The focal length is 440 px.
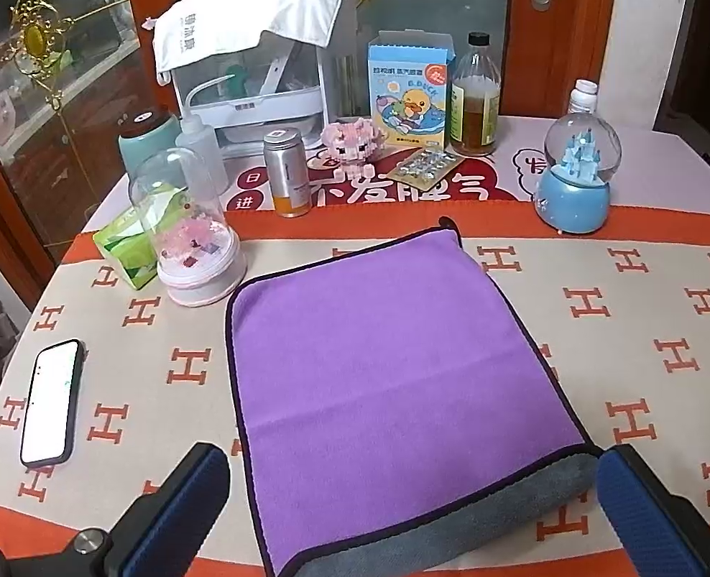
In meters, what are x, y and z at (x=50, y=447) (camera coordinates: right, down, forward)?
(-0.335, 0.159, 0.372)

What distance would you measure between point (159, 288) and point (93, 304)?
4.22 inches

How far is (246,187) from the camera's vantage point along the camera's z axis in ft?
2.194

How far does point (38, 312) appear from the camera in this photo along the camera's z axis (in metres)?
0.531

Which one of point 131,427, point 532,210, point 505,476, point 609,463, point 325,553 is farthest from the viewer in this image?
point 532,210

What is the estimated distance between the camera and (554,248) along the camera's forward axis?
1.673 feet

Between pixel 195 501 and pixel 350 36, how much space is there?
2.517ft

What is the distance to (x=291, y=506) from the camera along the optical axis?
327mm

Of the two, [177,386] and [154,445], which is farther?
[177,386]

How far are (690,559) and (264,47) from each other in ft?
2.337

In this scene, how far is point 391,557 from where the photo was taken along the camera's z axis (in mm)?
279

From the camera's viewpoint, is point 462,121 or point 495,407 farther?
point 462,121

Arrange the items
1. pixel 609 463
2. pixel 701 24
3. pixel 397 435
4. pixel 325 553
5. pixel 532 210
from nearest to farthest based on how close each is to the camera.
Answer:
1. pixel 609 463
2. pixel 325 553
3. pixel 397 435
4. pixel 532 210
5. pixel 701 24

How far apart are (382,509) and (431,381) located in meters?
0.129

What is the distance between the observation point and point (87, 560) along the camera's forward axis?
0.059 meters

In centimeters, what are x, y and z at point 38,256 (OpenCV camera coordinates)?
(-102.2, -12.2, 115.3)

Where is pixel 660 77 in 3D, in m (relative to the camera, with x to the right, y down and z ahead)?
(0.601, -0.452, 0.671)

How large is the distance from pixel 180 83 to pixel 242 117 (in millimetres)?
125

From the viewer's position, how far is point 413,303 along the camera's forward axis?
46.1 centimetres

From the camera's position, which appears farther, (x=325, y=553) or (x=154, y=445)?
(x=154, y=445)

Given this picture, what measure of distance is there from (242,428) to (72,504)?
20.7 centimetres

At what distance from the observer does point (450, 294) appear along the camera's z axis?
46.3 cm

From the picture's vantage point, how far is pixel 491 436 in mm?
350
